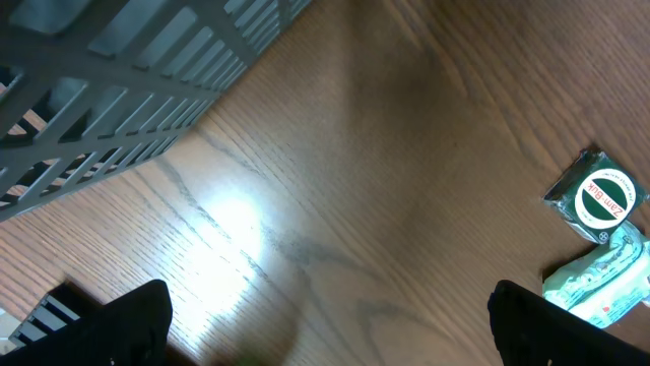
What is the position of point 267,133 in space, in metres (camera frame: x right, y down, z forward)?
(-0.054, -0.045, 0.298)

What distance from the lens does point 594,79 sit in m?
0.31

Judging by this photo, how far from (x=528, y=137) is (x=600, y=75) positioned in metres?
0.09

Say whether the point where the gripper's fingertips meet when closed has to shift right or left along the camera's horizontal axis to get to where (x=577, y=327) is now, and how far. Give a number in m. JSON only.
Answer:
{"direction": "right", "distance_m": 0.051}

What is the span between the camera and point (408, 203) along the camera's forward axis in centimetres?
31.4

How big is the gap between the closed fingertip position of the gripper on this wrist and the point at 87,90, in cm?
10.3

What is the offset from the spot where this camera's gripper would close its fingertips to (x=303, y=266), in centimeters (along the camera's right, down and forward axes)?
(-2.3, 4.6, 22.3)

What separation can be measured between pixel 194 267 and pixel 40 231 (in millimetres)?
143

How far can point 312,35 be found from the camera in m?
0.29

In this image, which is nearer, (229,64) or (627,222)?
(229,64)

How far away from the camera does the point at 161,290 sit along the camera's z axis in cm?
9.3

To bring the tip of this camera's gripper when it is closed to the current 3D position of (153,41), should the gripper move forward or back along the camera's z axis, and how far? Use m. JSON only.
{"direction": "forward", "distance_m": 0.025}

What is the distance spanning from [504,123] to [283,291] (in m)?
0.26

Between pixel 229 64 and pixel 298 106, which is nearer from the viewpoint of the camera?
pixel 229 64

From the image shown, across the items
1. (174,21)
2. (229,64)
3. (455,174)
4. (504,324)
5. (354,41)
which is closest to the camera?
(504,324)

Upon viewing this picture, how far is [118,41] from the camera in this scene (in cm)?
10.0

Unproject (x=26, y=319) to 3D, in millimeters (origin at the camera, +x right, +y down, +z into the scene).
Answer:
(-270, 122, 294)

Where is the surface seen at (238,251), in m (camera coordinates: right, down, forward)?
(-0.085, 0.064, 0.313)

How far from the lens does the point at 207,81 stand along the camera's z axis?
0.21 meters

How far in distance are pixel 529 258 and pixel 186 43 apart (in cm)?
35.2

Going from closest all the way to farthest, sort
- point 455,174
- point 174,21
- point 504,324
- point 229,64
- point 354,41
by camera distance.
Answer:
1. point 504,324
2. point 174,21
3. point 229,64
4. point 354,41
5. point 455,174

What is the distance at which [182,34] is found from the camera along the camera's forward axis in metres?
0.13

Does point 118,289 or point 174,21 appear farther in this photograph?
point 118,289

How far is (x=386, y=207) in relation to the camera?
31.4cm

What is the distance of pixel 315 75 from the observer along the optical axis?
0.29 metres

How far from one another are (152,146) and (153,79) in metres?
0.11

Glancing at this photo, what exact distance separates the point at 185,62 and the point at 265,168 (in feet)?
0.51
